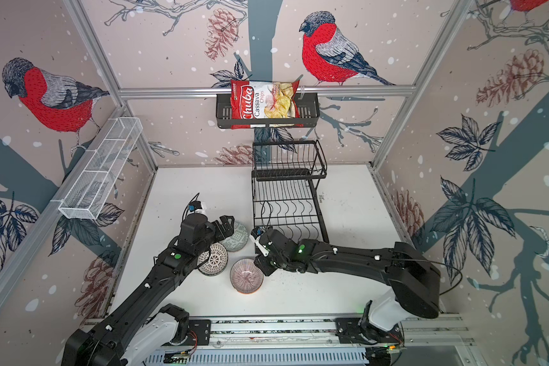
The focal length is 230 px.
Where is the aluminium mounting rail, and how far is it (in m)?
(450, 330), 0.760 m
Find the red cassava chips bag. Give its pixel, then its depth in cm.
(249, 100), 88.3 cm
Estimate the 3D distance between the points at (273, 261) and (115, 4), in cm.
94.6
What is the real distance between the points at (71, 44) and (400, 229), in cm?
141.6
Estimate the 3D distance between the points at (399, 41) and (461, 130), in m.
0.377
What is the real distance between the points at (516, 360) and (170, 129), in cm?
139.5
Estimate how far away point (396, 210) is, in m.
1.102
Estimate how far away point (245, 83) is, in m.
0.875
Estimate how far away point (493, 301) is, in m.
0.669
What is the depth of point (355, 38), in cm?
82.9
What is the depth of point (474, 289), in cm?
72.1
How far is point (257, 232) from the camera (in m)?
0.753
